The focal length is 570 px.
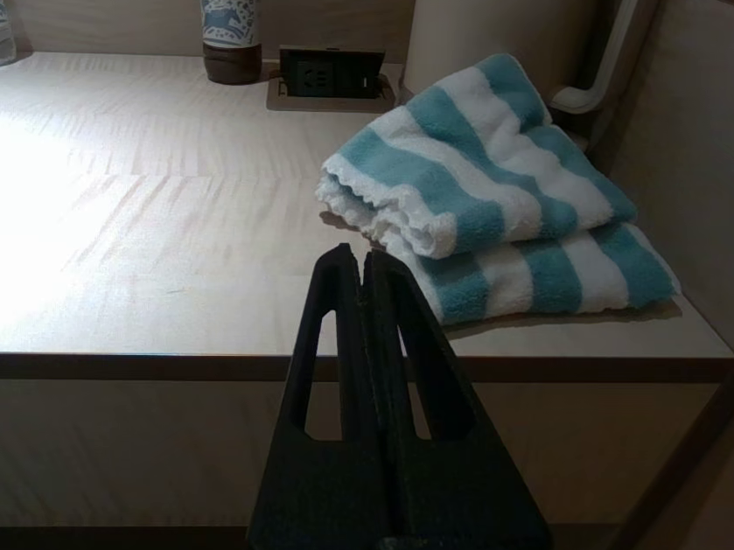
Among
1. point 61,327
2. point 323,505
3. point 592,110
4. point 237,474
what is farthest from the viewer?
point 592,110

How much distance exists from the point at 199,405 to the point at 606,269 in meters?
0.246

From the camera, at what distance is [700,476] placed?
0.376m

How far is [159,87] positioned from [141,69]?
0.224 ft

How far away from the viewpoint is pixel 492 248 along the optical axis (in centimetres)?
31.9

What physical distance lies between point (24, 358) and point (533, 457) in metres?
0.301

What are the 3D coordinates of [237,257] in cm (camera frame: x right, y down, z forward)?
(-8.4, -1.1, 35.7)

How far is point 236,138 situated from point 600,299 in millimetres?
335

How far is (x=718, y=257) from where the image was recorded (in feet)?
1.130

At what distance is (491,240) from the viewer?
1.011 feet

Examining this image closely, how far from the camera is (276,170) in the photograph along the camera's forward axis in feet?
1.511

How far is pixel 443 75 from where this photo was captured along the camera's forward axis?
0.457 metres

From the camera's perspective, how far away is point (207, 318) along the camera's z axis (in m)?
0.307

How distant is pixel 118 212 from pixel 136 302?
0.109 metres

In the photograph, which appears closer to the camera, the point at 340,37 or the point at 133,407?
the point at 133,407

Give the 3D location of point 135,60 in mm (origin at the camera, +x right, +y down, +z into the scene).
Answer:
(-282, -260, 667)

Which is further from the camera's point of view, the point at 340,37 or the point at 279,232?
the point at 340,37

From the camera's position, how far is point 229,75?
0.615 m

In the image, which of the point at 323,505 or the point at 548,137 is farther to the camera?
the point at 548,137

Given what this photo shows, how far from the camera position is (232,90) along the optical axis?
60.8 cm

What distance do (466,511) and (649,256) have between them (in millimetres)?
326

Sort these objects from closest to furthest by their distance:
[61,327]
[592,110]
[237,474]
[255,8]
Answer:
[61,327] < [237,474] < [592,110] < [255,8]

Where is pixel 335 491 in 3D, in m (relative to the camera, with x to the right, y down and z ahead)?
(-0.004, 0.029, 0.075)
